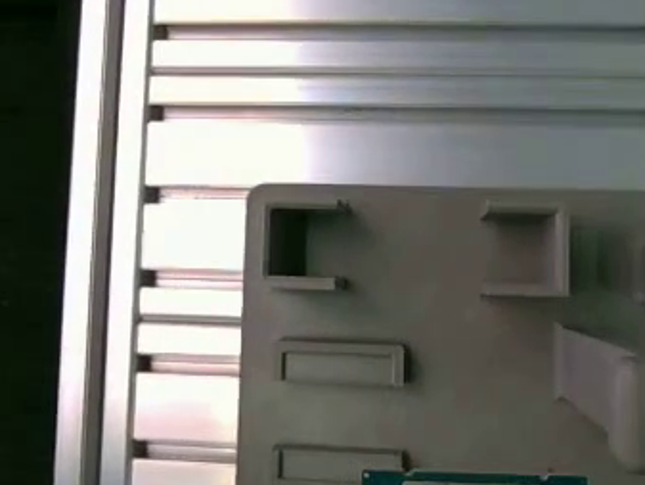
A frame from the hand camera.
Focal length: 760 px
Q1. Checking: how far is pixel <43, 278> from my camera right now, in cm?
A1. About 125.6 cm

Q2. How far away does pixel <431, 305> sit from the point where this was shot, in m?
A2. About 0.340 m

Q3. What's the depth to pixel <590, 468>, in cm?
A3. About 32.8 cm

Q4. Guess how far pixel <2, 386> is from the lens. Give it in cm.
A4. About 125.9 cm

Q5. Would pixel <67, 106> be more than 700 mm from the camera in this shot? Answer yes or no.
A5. Yes

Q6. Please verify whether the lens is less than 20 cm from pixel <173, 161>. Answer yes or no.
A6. No

